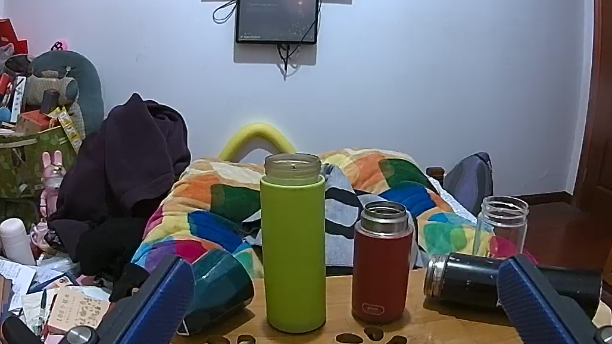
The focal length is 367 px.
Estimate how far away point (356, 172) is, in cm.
111.6
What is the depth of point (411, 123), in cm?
202.3
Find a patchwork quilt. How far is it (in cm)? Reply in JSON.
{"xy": [395, 186], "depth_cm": 104.8}
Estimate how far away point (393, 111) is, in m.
1.985
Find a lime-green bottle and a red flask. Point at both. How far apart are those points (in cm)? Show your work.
Lime-green bottle: at (293, 245), depth ≈ 33.1 cm
Red flask: at (382, 264), depth ≈ 35.4 cm
Difference across the image ≈ 8.9 cm
Depth difference = 35.4 - 33.1 = 2.3 cm
Total distance = √(difference across the image² + depth difference²) = √(8.9² + 2.3²) = 9.2 cm
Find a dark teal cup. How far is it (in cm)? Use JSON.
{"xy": [222, 293], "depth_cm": 33.5}
